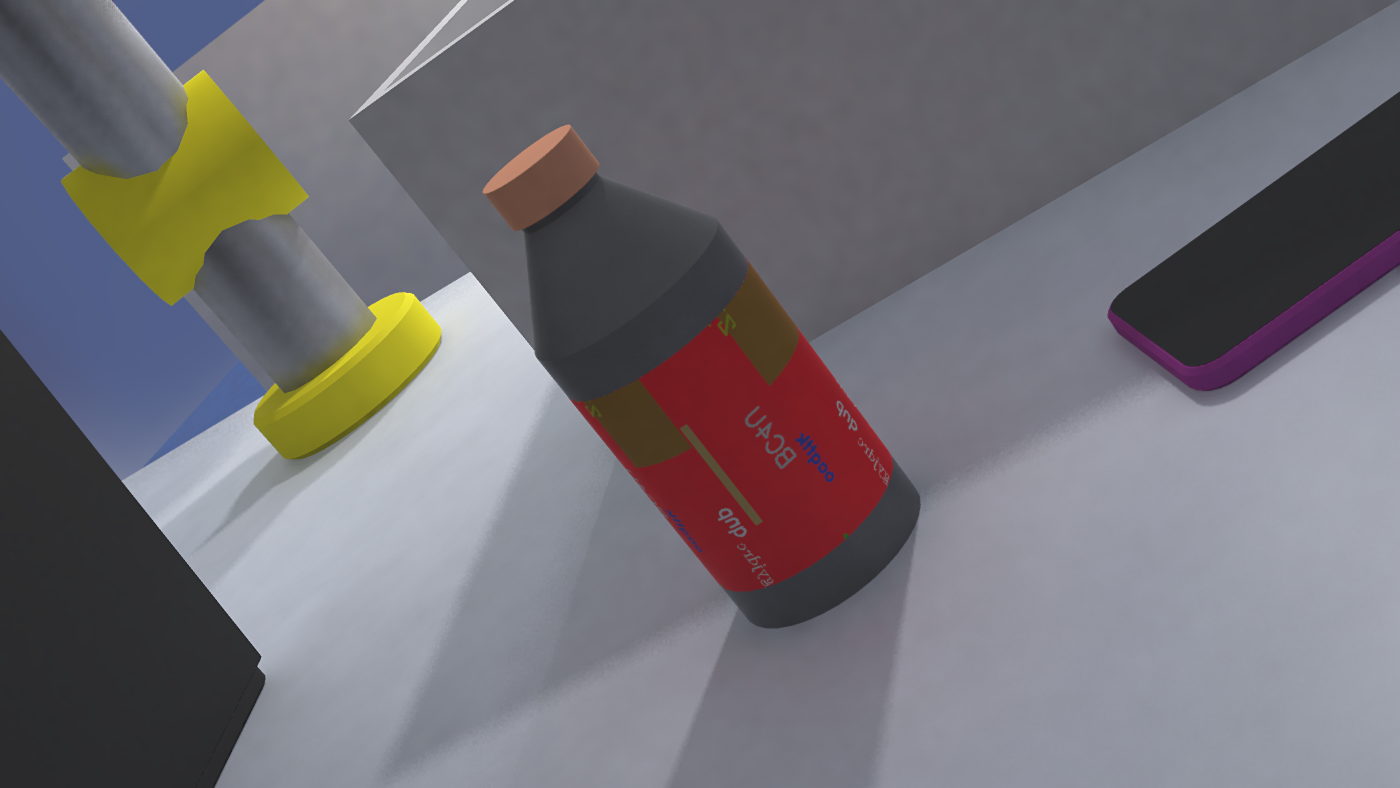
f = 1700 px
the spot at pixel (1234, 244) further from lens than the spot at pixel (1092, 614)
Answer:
Yes.
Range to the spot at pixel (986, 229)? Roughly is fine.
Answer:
630mm.
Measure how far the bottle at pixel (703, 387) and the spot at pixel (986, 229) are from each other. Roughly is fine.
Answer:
213mm.
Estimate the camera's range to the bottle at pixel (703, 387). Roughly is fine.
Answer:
454mm.
